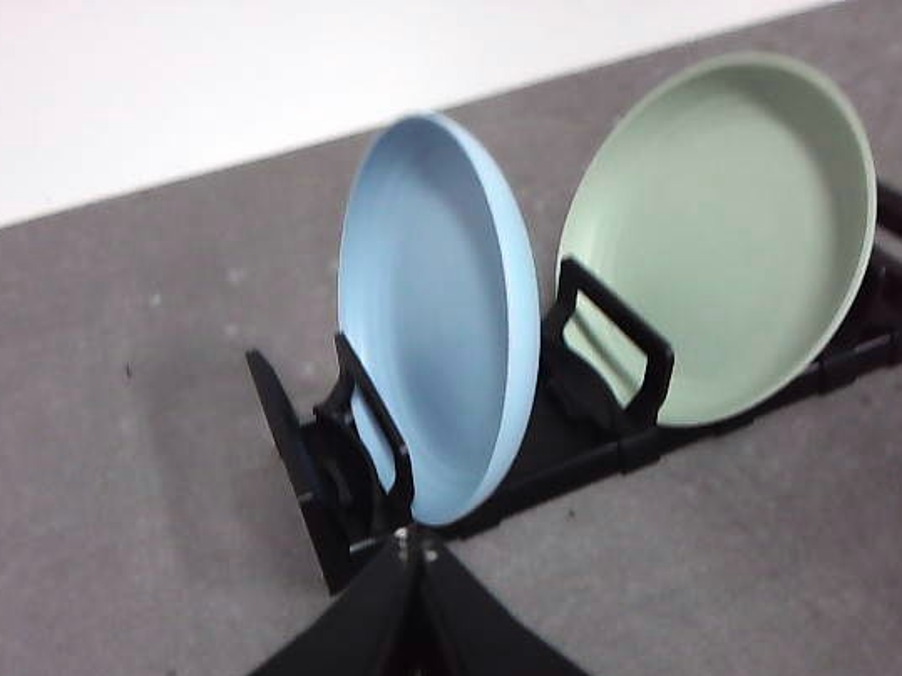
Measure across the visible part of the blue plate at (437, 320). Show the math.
Actual size: about 19.1 cm
Opposite edges: (438, 114), (438, 526)
Apparent size = 526 - 114 = 412 px
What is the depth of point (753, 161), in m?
0.414
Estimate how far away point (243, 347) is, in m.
0.549
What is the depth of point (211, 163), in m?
0.757
